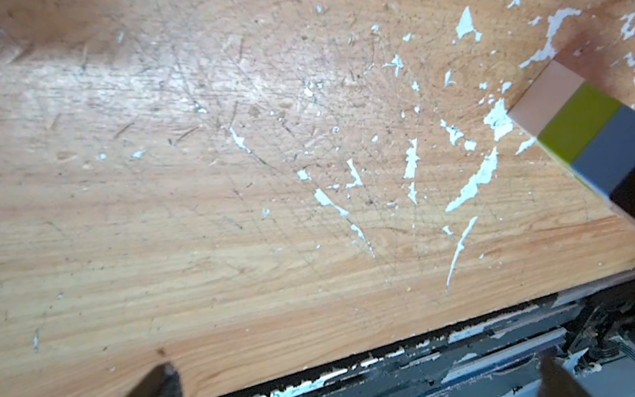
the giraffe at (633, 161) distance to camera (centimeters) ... 16.2
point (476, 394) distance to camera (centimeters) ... 40.8
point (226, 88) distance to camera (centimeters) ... 14.7
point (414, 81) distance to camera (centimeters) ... 17.4
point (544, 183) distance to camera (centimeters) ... 25.6
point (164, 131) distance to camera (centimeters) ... 14.8
